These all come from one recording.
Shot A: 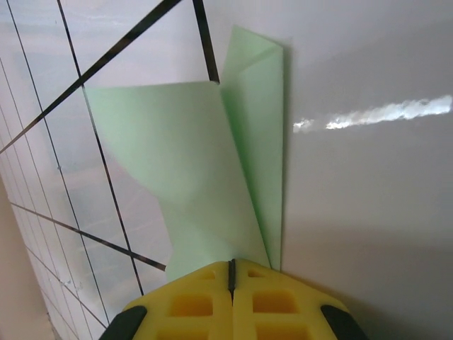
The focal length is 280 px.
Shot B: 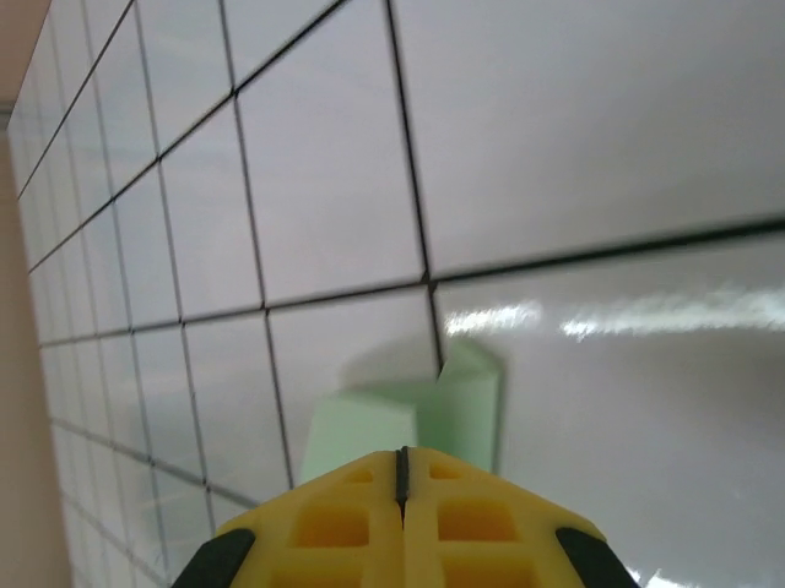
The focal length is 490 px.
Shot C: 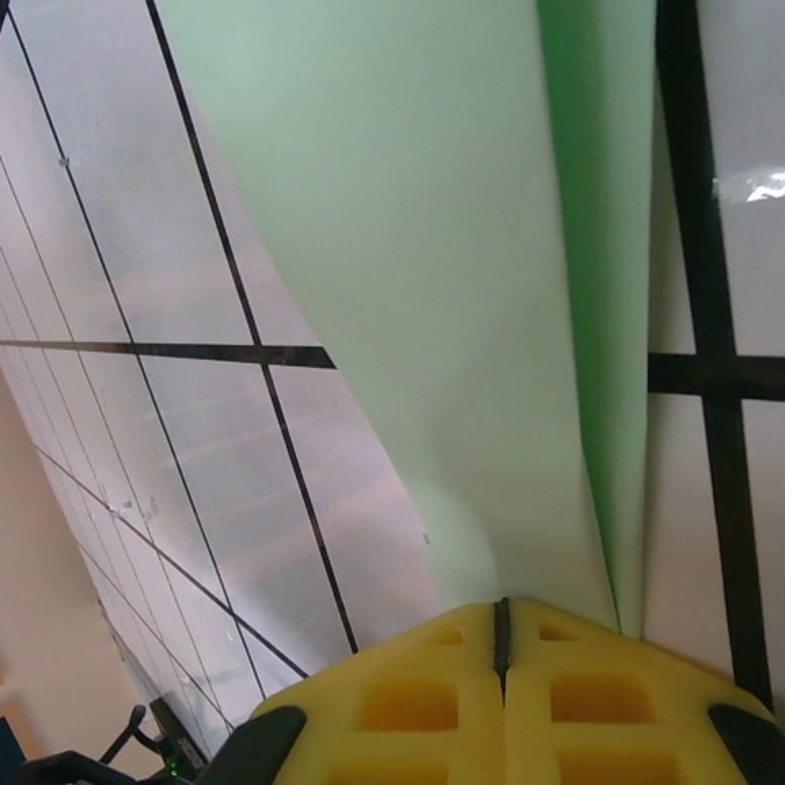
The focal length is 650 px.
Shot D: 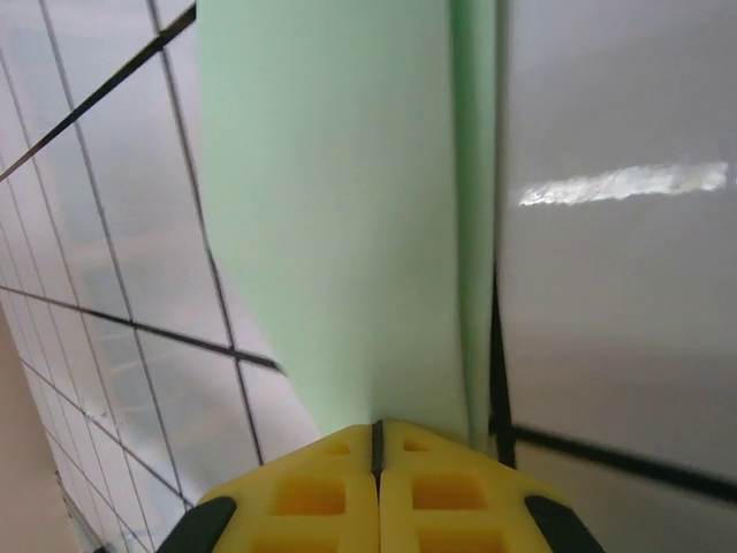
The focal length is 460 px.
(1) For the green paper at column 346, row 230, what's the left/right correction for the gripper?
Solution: Left: 0.007 m
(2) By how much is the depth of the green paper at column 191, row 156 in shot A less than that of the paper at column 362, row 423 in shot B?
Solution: 0.090 m
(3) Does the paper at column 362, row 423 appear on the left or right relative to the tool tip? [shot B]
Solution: Left
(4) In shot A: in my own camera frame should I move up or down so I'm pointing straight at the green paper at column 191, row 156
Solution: Up
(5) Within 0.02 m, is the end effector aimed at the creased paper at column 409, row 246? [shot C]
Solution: No
